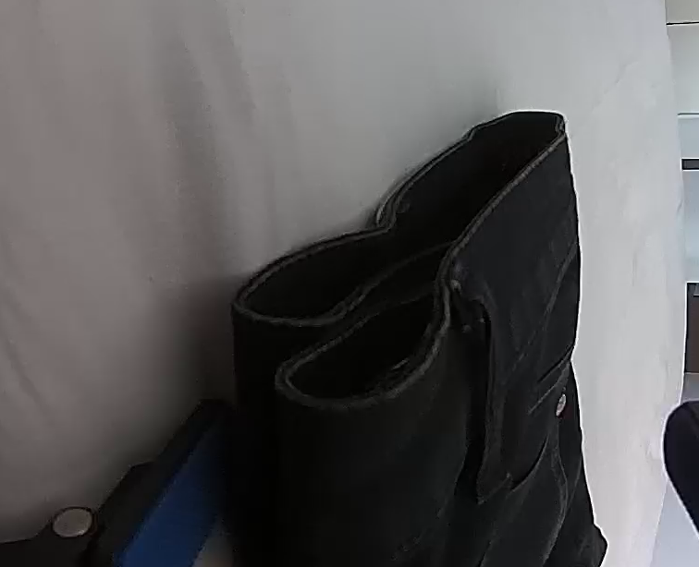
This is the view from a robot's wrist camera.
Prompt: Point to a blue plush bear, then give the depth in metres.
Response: There isn't a blue plush bear in this view.

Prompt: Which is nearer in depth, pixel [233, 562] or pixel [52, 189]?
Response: pixel [52, 189]

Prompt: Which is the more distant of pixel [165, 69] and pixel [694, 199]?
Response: pixel [694, 199]

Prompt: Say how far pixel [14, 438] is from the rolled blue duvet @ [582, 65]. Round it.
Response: This image doesn't seem to have a rolled blue duvet in it.

